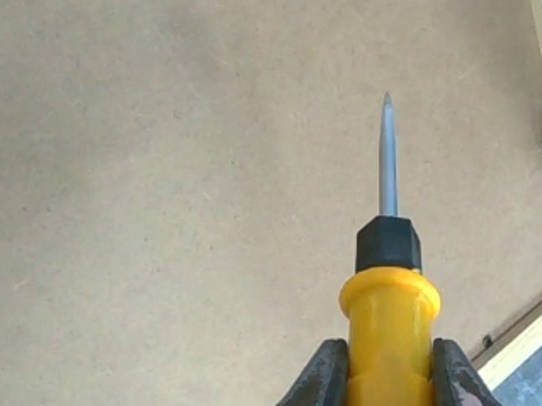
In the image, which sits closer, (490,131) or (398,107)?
(398,107)

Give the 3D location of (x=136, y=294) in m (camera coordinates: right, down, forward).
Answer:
(-0.039, 0.027, 0.225)

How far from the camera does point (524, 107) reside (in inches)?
11.90

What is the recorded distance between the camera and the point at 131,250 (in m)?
0.222

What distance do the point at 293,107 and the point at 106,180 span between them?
0.209 ft

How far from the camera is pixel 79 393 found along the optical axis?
221 millimetres

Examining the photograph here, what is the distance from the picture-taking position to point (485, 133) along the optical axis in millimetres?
291

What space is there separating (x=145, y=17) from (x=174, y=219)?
57mm

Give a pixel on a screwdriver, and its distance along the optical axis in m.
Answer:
(389, 310), 0.127 m

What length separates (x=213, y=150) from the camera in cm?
23.0

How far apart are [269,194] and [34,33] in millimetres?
82

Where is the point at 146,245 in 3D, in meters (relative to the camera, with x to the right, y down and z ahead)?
(-0.035, 0.013, 0.224)

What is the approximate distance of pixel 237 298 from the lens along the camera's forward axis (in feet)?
0.793

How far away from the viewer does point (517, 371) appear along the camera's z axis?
336 mm

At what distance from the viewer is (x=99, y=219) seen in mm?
216

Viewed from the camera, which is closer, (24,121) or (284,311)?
(24,121)

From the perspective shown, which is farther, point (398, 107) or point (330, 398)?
point (398, 107)

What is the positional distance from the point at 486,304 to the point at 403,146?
0.291ft
